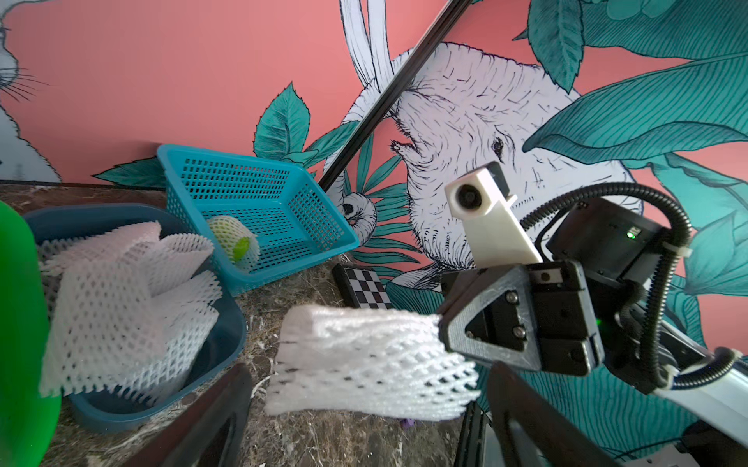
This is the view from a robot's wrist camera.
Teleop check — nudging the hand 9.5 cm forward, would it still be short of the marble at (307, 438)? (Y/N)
Y.
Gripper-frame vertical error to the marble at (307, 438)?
Jog 33.4 cm down.
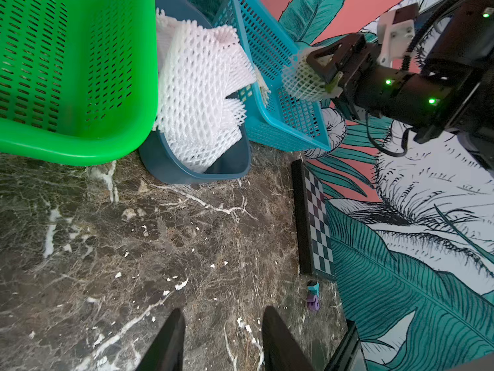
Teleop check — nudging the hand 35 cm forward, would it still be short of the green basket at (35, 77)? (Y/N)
N.
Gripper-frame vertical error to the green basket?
Jog 8.4 cm up.
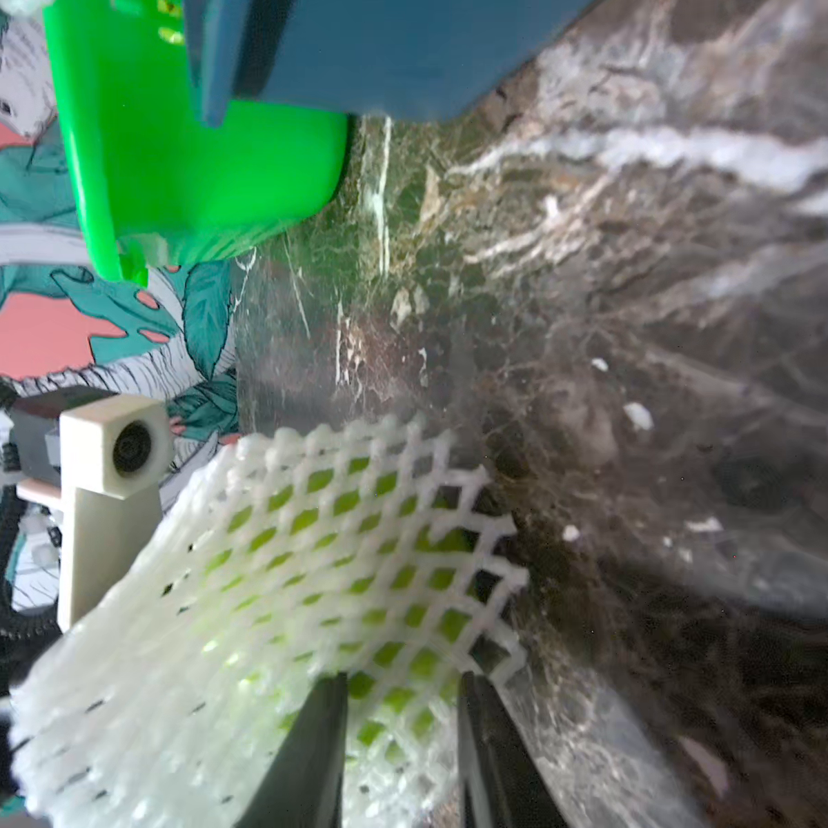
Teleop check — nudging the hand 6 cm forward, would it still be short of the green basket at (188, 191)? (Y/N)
Y.
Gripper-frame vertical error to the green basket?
Jog 8.4 cm up.
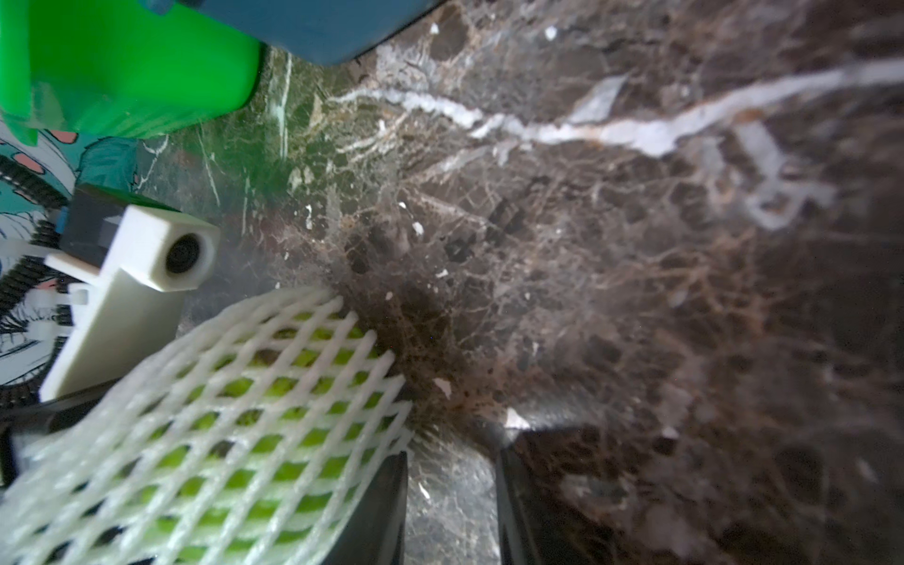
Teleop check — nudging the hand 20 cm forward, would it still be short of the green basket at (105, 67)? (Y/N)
N.
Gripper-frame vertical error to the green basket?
Jog 10.9 cm up.
